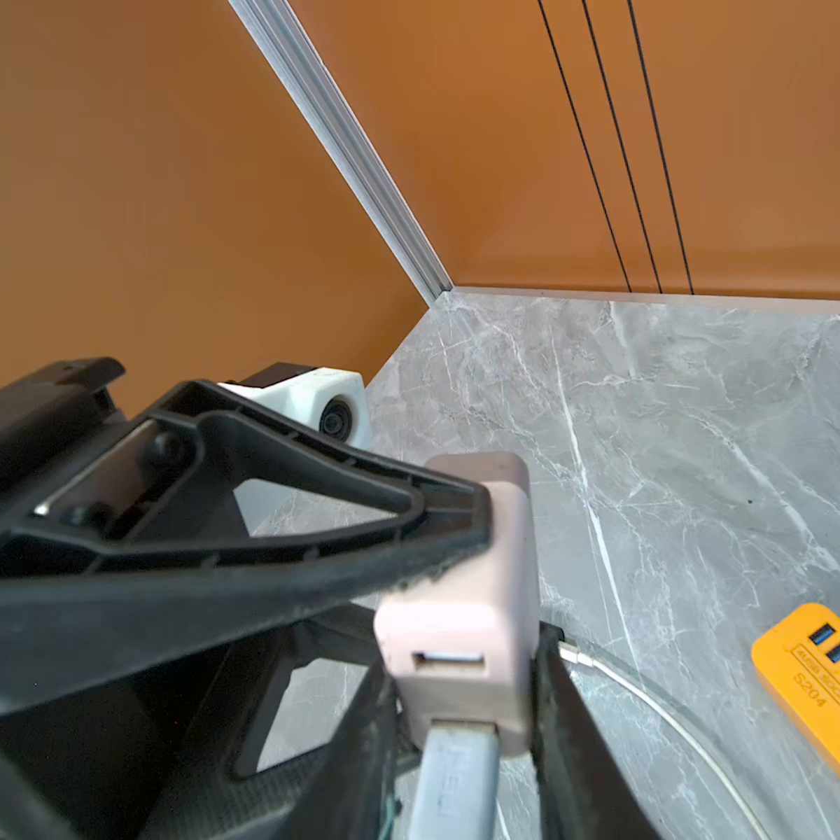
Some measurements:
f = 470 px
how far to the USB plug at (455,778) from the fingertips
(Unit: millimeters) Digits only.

18

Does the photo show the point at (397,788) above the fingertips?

no

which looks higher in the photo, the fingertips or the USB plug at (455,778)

the fingertips

